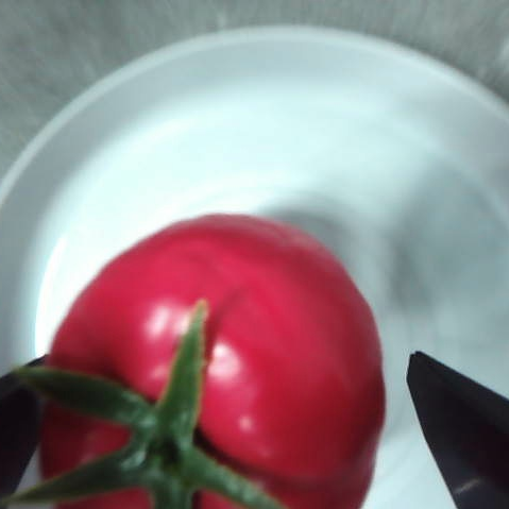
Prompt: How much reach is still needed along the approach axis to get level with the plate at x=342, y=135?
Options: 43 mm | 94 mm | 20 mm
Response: 43 mm

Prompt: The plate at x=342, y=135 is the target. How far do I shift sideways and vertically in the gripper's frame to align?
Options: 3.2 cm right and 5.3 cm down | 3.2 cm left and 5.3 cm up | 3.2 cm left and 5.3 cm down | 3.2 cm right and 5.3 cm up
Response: 3.2 cm right and 5.3 cm up

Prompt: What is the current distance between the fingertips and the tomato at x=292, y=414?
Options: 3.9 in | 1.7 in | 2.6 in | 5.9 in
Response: 1.7 in

